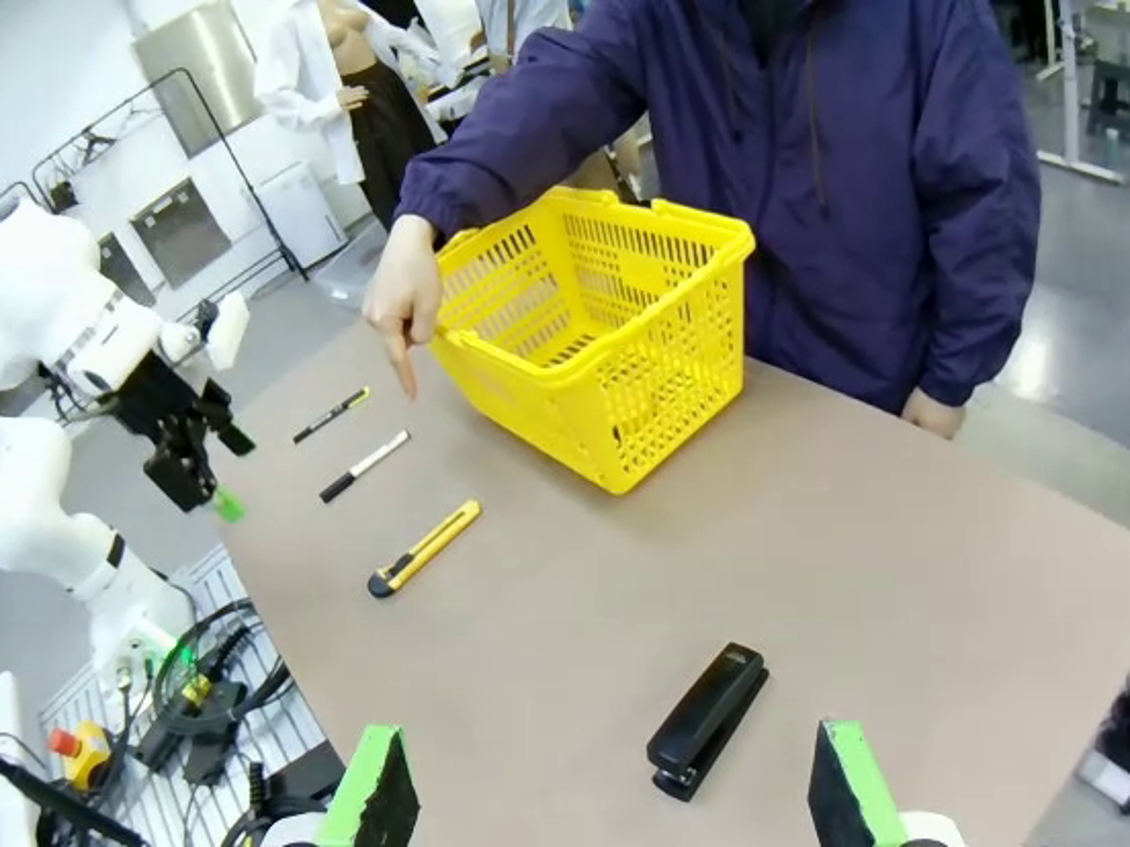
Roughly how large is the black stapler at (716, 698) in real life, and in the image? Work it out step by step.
Physical size ≈ 12.0 cm
Endpoints: (660, 786), (748, 648)
Apparent size = √((748 − 660)² + (786 − 648)²) = 164 px
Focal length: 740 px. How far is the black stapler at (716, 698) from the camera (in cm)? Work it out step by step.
Distance from the camera = focal length × physical size ÷ apparent size = 740 × 12.0 ÷ 164 = 54.1 cm
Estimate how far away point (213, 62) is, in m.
3.198
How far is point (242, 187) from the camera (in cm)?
364.0
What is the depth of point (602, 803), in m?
0.524
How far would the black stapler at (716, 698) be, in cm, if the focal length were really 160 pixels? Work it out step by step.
Distance from the camera = focal length × physical size ÷ apparent size = 160 × 12.0 ÷ 164 = 11.7 cm
